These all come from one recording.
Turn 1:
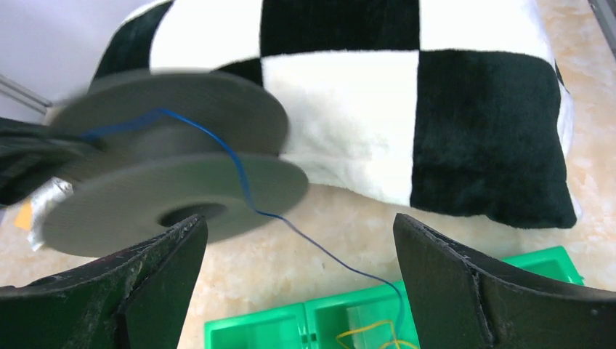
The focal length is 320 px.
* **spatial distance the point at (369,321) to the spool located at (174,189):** 28 centimetres
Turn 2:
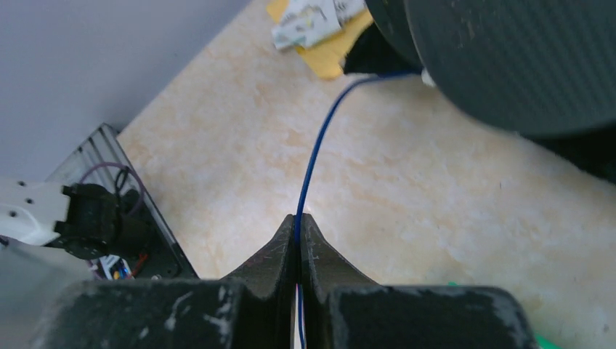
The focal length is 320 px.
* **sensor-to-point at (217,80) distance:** 59 centimetres
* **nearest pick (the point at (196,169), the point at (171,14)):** The point at (196,169)
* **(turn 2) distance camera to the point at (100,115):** 65 centimetres
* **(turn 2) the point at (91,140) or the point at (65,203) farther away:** The point at (91,140)
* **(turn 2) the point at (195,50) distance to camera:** 68 centimetres
